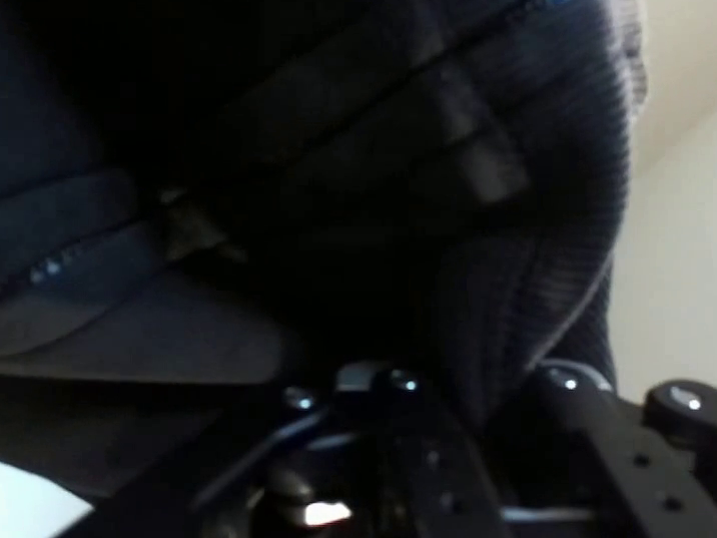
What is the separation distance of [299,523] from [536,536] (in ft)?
0.142

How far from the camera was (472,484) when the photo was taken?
94 millimetres

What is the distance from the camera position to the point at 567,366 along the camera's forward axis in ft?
0.448

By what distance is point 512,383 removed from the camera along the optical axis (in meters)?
0.123

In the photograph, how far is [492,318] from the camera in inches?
4.78

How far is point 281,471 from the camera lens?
0.113 metres

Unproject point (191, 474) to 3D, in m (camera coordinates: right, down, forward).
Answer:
(-0.023, 0.029, 0.100)

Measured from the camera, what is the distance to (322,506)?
4.79 inches

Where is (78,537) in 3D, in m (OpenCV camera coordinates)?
(-0.034, 0.033, 0.088)

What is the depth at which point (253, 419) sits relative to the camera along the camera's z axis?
11.5 centimetres

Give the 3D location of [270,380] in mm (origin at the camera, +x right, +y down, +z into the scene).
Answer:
(-17, 22, 142)

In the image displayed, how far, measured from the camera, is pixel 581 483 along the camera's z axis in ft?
0.346

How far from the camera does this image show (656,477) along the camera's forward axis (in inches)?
3.82
